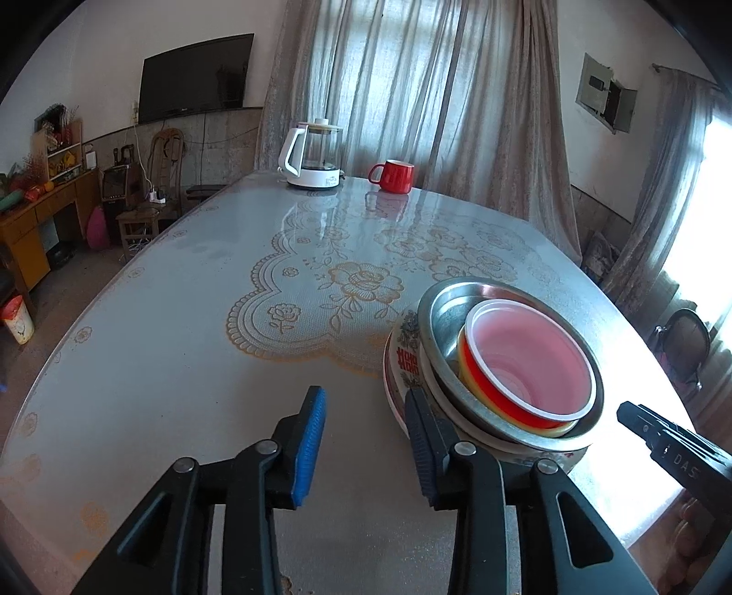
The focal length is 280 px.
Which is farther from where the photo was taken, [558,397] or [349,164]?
[349,164]

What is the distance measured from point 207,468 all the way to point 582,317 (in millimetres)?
554

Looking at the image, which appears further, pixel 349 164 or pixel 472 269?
pixel 349 164

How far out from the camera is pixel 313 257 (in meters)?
0.36

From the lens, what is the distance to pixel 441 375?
0.15m

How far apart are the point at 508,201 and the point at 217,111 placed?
7.016 ft

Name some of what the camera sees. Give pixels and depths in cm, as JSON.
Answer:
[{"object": "steel bowl", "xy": [446, 316], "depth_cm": 21.3}, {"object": "decorated plate", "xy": [399, 362], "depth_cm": 19.4}]

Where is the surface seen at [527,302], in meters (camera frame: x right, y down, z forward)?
(0.154, -0.016, 0.233)

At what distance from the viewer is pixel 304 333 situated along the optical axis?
0.26m

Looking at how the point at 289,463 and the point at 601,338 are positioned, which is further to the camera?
the point at 601,338

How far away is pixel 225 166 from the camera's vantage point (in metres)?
1.68

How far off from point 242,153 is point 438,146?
1.37 meters

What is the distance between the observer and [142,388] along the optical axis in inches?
6.72

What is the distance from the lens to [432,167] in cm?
165.2

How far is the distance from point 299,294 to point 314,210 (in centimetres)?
28.3

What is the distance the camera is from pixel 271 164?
164.6 cm

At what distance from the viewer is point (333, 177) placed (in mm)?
620

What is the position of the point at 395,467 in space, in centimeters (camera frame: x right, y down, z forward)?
(2.2, 10.0, 17.2)
